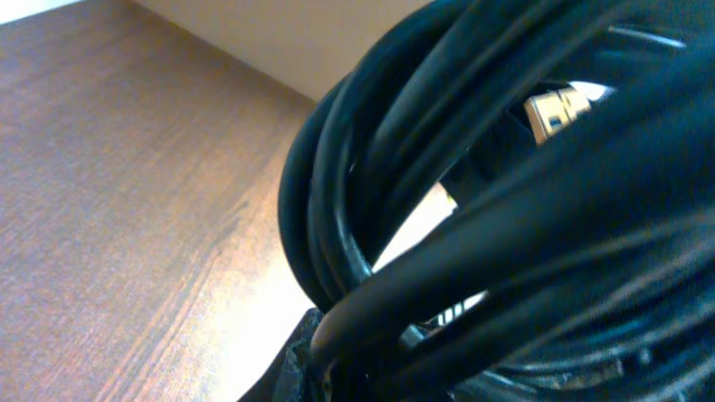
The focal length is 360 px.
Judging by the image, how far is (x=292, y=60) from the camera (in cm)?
76.9

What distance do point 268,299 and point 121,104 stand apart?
36.5 cm

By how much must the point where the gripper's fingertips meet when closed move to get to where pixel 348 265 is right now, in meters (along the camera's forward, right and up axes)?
(-0.020, -0.001, 0.020)

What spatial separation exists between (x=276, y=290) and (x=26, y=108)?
0.385 meters

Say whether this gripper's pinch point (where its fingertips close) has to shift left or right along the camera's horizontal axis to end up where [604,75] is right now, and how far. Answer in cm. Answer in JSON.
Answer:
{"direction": "right", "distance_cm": 5.0}

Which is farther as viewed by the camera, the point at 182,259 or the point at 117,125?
the point at 117,125

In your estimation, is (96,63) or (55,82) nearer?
(55,82)

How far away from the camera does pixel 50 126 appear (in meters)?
0.448

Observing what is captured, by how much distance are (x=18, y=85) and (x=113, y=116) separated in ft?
0.351

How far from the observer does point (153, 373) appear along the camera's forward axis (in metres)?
0.336

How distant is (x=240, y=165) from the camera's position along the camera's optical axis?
0.566m

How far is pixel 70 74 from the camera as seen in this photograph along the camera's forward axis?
51.7 centimetres

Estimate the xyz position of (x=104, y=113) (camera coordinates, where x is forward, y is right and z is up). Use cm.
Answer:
(50.1, -35.4, 12.3)

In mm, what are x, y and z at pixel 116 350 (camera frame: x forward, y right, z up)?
(333, -224, -138)

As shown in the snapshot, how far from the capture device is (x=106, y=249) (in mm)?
386

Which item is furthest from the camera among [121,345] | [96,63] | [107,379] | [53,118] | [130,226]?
[96,63]

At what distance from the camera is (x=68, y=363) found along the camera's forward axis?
0.310 meters

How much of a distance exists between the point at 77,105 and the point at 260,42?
377mm

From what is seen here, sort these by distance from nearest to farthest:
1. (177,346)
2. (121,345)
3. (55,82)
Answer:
(121,345) → (177,346) → (55,82)

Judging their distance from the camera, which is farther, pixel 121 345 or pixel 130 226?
pixel 130 226

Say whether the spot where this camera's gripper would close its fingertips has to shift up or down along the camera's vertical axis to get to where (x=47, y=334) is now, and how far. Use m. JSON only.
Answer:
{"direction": "down", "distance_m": 0.084}

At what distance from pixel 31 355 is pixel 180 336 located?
11.4 cm

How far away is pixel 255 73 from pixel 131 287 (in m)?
0.532

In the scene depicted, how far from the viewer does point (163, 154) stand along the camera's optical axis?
506 millimetres

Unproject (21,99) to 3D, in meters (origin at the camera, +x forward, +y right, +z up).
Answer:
(0.452, -0.424, 0.128)

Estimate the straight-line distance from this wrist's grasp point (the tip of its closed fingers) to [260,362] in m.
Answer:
0.343

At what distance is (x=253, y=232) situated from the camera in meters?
0.495
